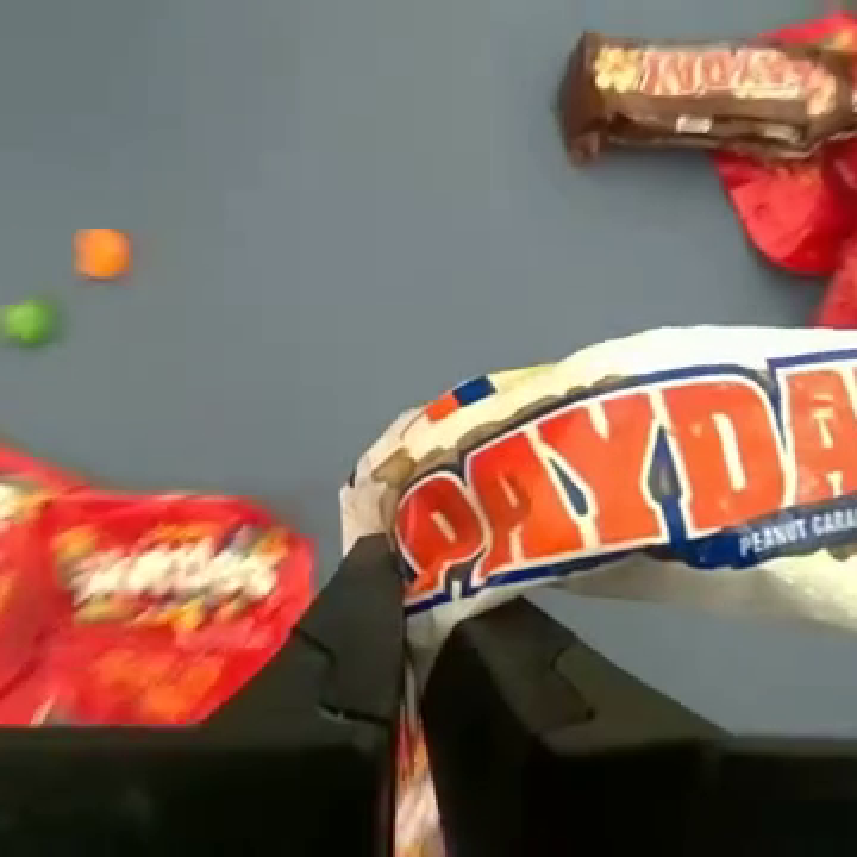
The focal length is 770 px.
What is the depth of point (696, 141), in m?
0.24
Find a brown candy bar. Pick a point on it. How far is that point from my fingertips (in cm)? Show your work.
Where the fingertips would meet: at (417, 562), depth ≈ 10.9 cm
Brown candy bar: at (753, 96), depth ≈ 23.4 cm
Ahead = object depth − fingertip depth = 23.4 − 10.9 = 12.5 cm
Right of the fingertips ≈ 11.6 cm
Down from the fingertips ≈ -12.2 cm
Straight-line distance = √(ahead² + right² + down²) = √(12.5² + 11.6² + (-12.2)²) = 21.0 cm
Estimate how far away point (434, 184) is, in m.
0.25
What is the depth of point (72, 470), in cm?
22.9
